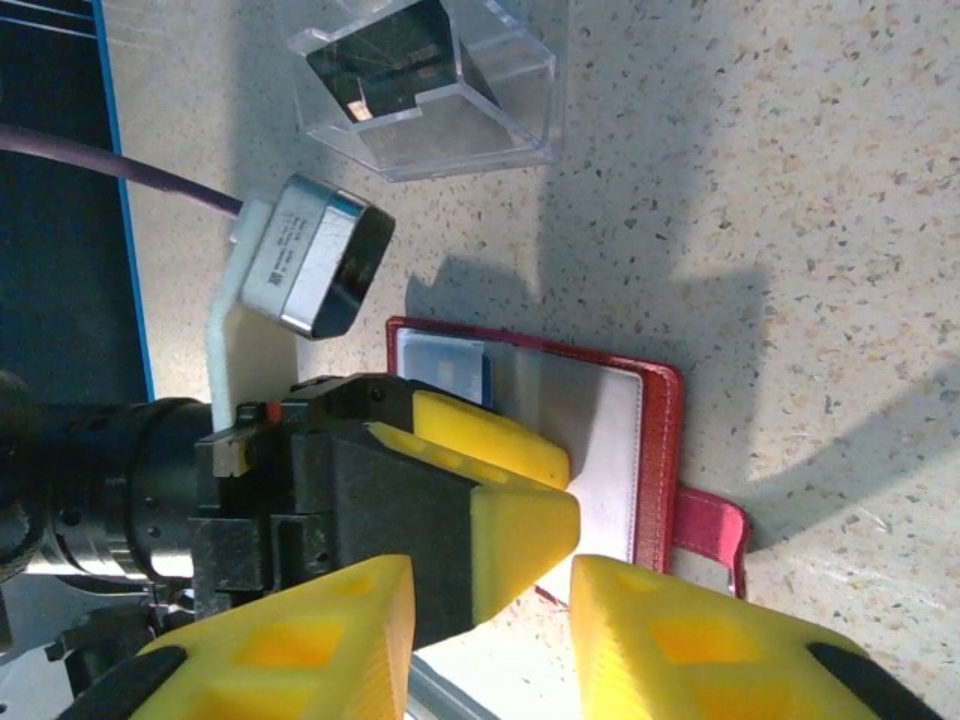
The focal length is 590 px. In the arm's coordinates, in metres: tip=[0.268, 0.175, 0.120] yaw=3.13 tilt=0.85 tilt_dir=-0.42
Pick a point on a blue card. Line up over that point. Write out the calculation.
Blue card: pixel (446, 368)
Spot straight below the gripper: (769, 440)
Error right in the picture ~ -0.129 m
Error up in the picture ~ 0.009 m
Picture right, in the arm's axes = (cos(yaw), sin(yaw)) = (cos(3.13), sin(3.13)) = (-1.000, 0.012)
Picture up, in the arm's axes = (-sin(yaw), cos(yaw)) = (-0.012, -1.000)
Move = error right * picture right + error up * picture up = -0.129 * (-1.000, 0.012) + 0.009 * (-0.012, -1.000) = (0.129, -0.011) m
New position = tip + move = (0.268, 0.175) + (0.129, -0.011) = (0.397, 0.164) m
Length of the move = sqrt(0.129**2 + (-0.011)**2) = 0.129 m
Lined up before moving (within 0.02 m)? 0.129 >= 0.02, so no
